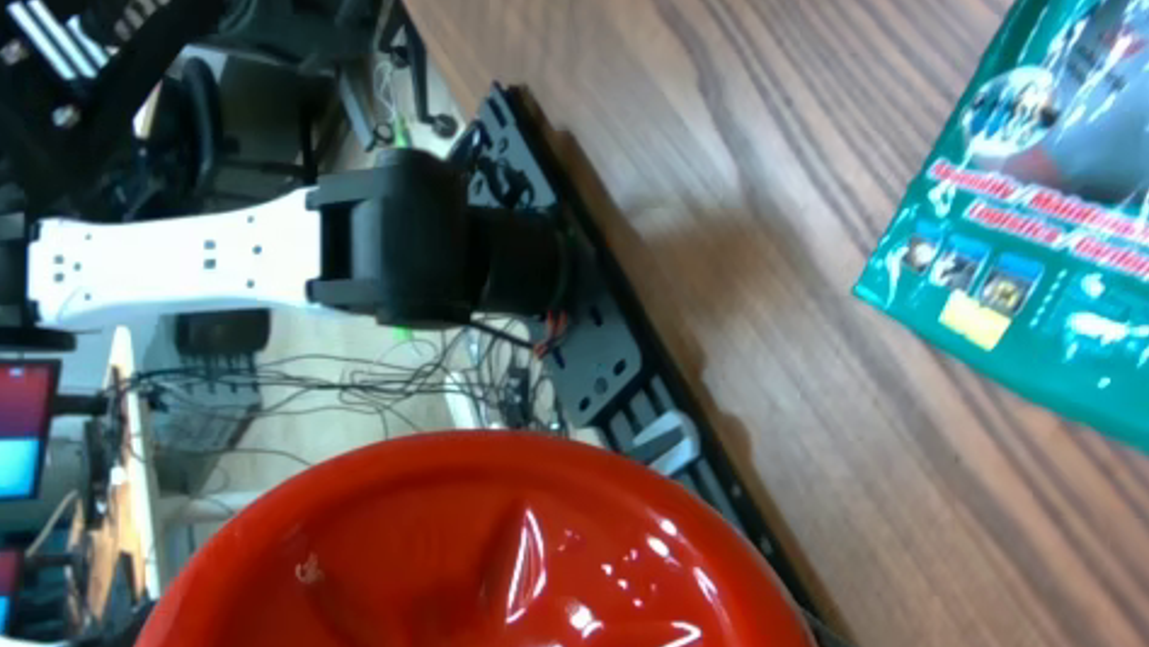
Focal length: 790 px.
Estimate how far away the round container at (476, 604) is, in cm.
7.5
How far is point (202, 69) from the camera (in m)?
2.458
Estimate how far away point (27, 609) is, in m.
1.890
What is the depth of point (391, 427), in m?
2.172
